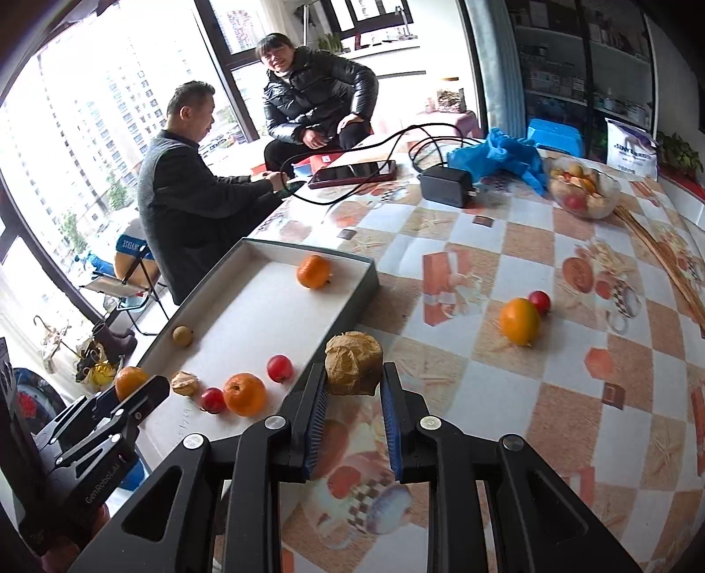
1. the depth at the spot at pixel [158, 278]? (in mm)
1093 millimetres.
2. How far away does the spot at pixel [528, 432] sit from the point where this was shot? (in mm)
150 millimetres.
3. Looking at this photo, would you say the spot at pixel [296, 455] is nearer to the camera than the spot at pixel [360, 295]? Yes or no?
Yes.
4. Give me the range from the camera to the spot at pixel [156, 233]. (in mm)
728 millimetres.
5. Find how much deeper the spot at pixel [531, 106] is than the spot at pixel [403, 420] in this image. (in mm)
988 millimetres.
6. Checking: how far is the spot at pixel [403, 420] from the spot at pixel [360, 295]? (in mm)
174 millimetres.
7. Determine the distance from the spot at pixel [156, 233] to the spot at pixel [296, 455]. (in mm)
980 millimetres.
